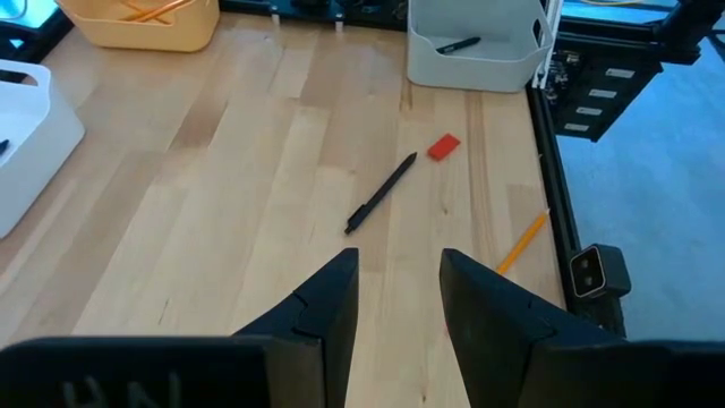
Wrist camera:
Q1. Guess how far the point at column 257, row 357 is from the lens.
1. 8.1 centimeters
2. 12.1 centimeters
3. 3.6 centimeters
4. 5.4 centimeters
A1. 3.

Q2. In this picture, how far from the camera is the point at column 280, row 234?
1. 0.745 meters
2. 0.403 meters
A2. 2.

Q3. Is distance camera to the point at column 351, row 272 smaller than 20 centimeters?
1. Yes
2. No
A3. 1.

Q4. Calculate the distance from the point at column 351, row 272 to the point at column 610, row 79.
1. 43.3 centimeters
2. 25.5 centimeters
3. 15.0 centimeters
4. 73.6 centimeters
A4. 4.

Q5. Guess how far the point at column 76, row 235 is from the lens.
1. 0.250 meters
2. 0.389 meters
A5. 2.

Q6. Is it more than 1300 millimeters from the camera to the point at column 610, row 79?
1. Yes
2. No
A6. 2.

